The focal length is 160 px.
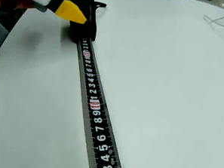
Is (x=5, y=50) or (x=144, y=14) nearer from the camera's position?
(x=5, y=50)

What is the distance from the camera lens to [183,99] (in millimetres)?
179

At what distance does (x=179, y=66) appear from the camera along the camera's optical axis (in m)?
0.22

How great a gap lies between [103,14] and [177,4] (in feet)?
0.84

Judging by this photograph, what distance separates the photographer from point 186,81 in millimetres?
200

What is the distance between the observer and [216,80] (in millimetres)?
205

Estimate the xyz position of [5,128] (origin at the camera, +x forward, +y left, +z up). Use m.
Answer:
(0.152, 0.125, -0.046)

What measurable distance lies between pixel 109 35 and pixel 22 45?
167 mm

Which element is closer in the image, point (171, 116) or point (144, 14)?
point (171, 116)

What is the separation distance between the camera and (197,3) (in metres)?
0.48

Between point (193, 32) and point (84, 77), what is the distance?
251 millimetres

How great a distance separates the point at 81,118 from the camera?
0.16 meters

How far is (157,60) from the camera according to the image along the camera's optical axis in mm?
227

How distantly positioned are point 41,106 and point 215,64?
27.0 cm

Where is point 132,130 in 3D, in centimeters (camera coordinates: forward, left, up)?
(15.2, -2.0, -4.6)

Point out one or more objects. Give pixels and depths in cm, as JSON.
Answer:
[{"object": "blade", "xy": [99, 138], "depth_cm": 14.2}, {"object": "case", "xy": [88, 30], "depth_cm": 26.8}]

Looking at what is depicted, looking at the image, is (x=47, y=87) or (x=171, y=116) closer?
(x=171, y=116)

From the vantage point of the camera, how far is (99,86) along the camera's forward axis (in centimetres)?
19.2
